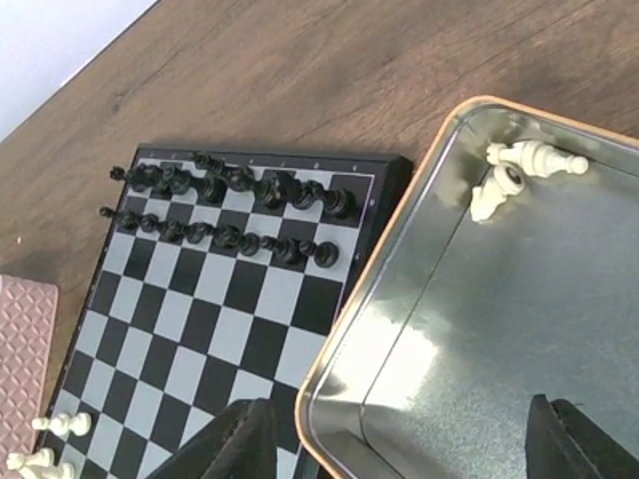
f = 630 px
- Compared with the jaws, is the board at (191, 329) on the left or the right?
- left
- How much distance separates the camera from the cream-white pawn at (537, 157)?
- 11.9 in
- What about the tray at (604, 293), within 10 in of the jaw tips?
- yep
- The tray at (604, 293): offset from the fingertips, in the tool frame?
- 3.7 in to the right, 3.2 in down and 6.7 in forward
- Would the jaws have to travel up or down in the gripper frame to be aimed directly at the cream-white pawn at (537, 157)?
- down
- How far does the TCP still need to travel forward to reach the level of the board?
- 10.6 in
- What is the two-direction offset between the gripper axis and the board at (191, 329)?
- 5.4 in to the left and 6.9 in down
